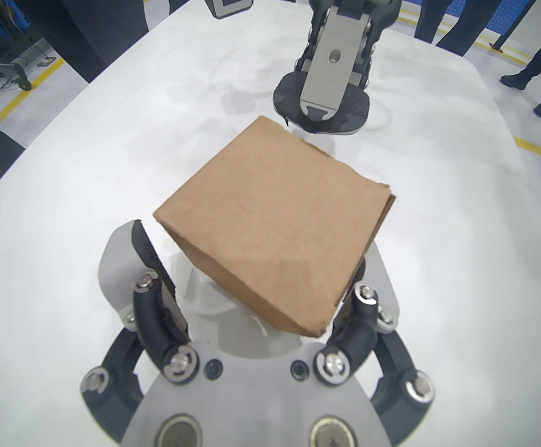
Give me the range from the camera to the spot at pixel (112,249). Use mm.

86

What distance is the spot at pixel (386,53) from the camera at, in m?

0.329

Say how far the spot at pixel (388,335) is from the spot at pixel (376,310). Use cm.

1.1

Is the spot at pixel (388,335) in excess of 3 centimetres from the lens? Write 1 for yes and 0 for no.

1

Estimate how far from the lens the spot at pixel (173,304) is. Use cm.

8.4

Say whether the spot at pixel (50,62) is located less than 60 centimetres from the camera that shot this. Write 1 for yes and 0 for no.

0

